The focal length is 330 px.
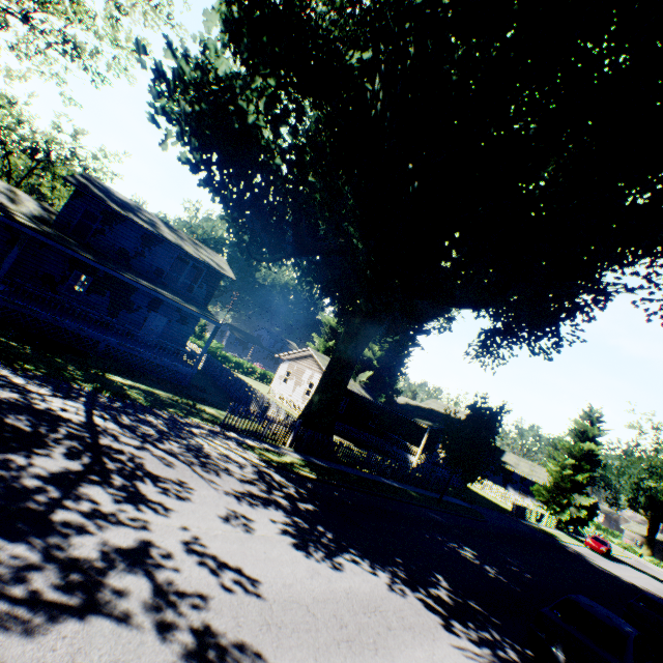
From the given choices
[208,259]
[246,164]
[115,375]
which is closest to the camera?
[246,164]

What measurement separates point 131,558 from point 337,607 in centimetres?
399

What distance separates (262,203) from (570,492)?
47408 mm

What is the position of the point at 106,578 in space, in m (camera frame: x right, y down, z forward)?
(-3.26, 3.58, 4.80)

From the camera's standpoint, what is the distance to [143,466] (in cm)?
846

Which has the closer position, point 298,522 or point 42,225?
point 298,522

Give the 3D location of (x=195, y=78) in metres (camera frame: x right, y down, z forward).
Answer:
(-6.01, -11.17, 14.62)

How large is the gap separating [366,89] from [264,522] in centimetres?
1594

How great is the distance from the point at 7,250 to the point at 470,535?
30188 mm

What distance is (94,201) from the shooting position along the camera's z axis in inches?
821

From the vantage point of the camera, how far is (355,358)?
20594 millimetres

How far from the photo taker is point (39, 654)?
353 cm

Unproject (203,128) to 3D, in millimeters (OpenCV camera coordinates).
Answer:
(-4601, -7284, 11922)

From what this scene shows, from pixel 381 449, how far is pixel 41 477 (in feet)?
110

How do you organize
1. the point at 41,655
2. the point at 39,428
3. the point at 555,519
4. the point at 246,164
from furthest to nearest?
the point at 555,519
the point at 246,164
the point at 39,428
the point at 41,655

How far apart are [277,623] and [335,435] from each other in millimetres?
25817

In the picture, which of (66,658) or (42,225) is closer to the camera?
(66,658)

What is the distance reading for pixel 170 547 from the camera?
6043 millimetres

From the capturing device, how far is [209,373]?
98.7 ft

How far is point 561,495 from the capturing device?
41188 mm

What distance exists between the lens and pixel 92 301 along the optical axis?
2144 cm

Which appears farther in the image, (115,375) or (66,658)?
(115,375)

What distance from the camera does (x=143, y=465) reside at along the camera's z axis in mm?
8516
